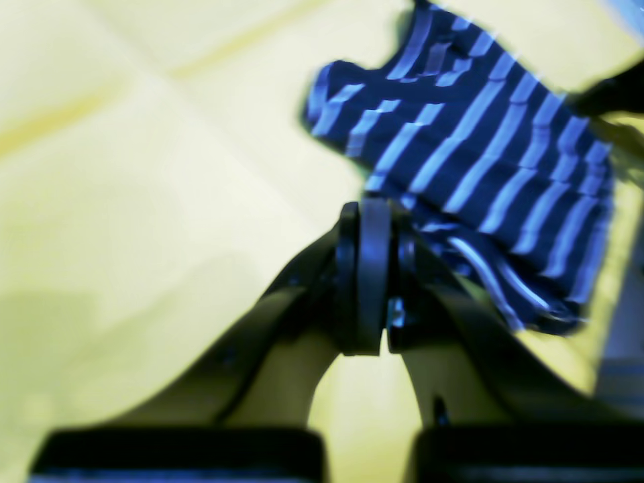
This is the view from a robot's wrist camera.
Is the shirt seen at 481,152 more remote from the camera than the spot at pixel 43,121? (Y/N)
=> Y
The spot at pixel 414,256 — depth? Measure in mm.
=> Its depth is about 89 mm.
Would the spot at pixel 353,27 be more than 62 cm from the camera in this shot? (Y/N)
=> N
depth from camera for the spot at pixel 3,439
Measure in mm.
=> Roughly 149 mm from the viewpoint.
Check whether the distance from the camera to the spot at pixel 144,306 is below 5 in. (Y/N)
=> N
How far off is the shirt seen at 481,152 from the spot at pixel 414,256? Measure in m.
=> Around 0.215 m.
